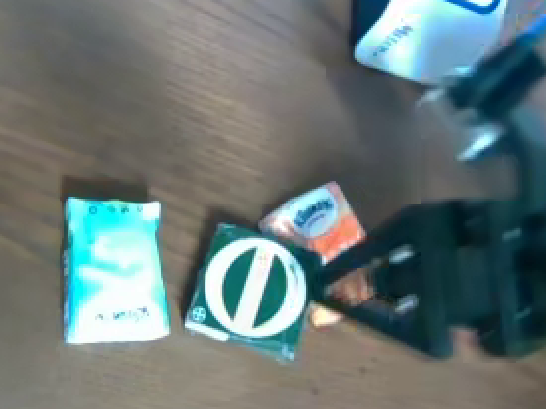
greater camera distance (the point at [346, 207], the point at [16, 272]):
The point at [346, 207]
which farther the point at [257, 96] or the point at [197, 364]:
The point at [257, 96]
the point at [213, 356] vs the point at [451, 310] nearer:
The point at [451, 310]
